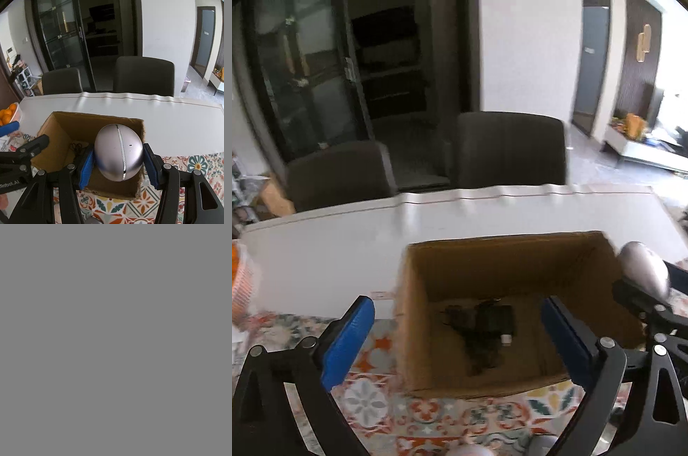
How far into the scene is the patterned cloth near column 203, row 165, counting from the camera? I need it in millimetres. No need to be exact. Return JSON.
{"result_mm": 218}
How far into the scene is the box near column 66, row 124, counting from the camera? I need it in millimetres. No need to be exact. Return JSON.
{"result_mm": 268}
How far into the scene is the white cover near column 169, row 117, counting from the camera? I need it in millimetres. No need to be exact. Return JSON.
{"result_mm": 375}
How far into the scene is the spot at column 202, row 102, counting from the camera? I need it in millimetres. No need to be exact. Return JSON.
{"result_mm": 404}
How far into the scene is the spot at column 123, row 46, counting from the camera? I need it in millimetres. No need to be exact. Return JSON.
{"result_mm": 1229}
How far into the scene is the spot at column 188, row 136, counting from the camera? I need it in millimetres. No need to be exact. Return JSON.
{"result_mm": 305}
